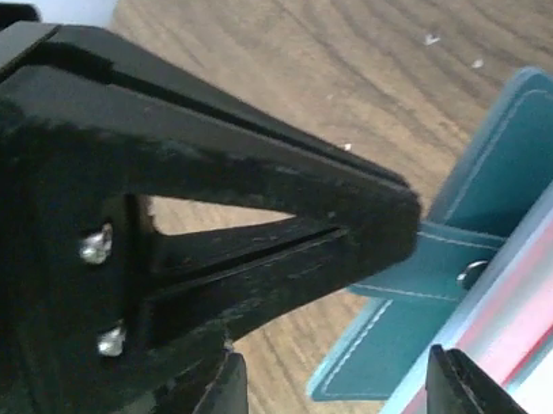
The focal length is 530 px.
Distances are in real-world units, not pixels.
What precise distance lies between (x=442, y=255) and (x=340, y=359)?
0.042 m

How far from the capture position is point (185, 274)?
0.120m

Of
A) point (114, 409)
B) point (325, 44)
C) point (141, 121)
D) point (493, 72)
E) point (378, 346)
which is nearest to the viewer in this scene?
point (141, 121)

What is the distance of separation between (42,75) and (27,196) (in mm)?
20

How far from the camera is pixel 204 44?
37.0 cm

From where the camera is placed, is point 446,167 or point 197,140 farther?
point 446,167

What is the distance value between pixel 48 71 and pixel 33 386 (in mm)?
54

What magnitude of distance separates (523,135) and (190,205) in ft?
0.890

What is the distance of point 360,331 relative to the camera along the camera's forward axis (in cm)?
13.6

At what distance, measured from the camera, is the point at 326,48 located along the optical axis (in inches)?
10.72

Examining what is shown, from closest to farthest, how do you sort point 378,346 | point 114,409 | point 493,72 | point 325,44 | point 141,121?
1. point 141,121
2. point 114,409
3. point 378,346
4. point 493,72
5. point 325,44

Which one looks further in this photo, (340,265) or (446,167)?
(446,167)

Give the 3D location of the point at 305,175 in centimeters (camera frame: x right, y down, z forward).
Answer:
(0.5, -0.6, 9.7)

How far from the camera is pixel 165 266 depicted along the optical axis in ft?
0.402

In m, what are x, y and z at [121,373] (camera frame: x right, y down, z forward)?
(-0.029, 0.031, 0.103)

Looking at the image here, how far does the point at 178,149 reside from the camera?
0.085m

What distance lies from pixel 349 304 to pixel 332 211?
147 mm

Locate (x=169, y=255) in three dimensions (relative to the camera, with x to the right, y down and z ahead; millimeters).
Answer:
(-24, 11, 125)

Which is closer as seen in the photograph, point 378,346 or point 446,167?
point 378,346

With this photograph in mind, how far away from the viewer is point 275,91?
302 millimetres

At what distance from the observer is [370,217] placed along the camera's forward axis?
10.6 centimetres

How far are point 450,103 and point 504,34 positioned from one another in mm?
34

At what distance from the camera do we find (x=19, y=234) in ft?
0.265
